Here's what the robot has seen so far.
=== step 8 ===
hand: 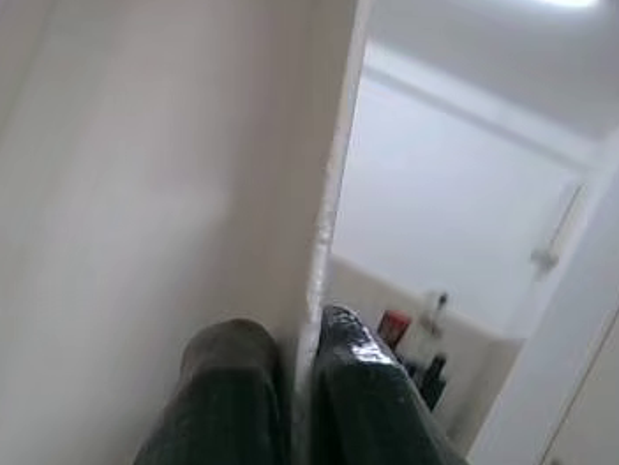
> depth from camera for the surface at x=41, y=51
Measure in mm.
159 mm
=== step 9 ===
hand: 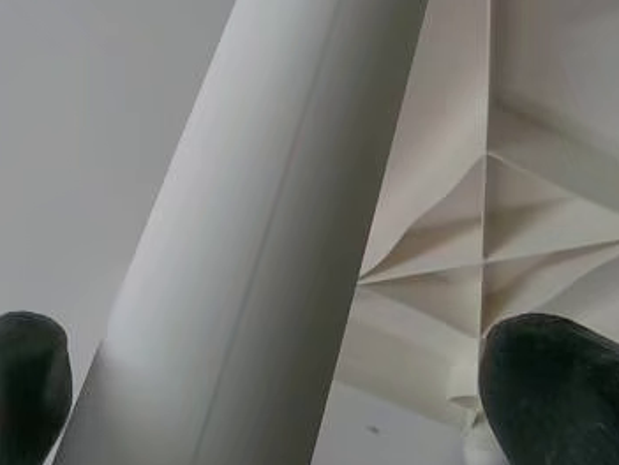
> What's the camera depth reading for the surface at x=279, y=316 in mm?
87 mm
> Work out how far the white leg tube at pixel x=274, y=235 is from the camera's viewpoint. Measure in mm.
91 mm
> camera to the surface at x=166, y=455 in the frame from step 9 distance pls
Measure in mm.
75 mm
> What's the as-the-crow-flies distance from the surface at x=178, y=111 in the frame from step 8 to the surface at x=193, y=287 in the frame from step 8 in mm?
45 mm
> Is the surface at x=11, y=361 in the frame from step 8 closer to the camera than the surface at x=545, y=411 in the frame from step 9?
No
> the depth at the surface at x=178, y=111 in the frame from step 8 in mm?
159 mm
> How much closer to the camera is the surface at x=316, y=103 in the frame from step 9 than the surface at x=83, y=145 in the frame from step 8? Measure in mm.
46 mm
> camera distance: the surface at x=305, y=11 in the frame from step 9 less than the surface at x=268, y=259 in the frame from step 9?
No
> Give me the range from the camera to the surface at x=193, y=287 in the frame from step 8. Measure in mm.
135 mm
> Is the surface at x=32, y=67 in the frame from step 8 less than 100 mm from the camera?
No
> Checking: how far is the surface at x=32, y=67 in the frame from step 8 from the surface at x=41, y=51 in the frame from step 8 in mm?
5 mm
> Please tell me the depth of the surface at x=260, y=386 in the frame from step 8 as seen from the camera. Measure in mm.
72 mm
